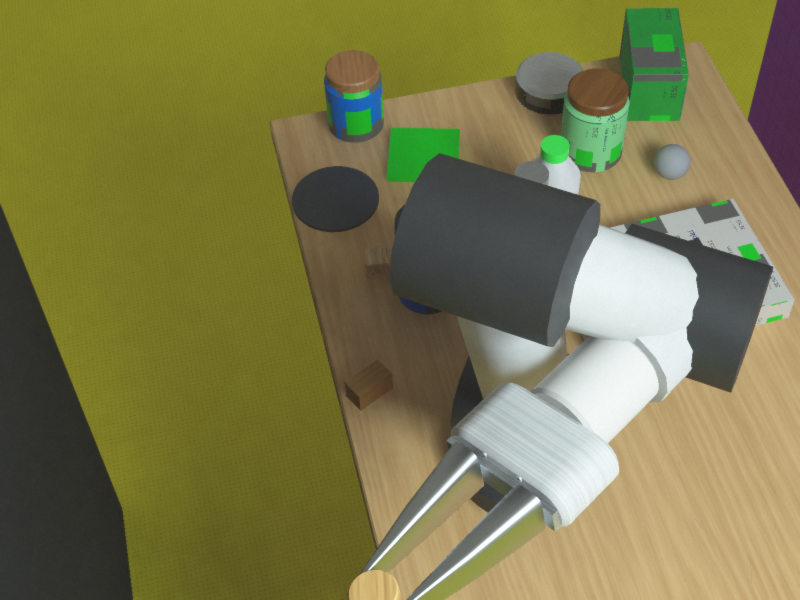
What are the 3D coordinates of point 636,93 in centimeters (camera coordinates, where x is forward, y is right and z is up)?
(154.7, 28.4, 24.8)

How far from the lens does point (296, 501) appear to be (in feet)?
7.30

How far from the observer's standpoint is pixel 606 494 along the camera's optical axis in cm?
126.1

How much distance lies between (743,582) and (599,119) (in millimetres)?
544

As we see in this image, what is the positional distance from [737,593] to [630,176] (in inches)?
21.09

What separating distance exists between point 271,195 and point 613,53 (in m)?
0.86

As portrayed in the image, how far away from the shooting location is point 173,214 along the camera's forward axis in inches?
104.40

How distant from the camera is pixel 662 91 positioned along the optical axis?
1.54m

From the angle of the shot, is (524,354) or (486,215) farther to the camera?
(524,354)

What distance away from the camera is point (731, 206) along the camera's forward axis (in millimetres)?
1450

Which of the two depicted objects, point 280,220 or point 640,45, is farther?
point 280,220

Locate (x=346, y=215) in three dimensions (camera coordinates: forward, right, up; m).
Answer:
(1.495, -0.062, 0.098)

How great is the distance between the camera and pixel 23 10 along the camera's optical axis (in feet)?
10.10

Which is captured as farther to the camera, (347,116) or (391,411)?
(347,116)

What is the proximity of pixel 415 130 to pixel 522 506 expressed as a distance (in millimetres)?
767

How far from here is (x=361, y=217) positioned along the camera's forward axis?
58.75 inches

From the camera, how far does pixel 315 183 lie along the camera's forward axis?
152.8 cm
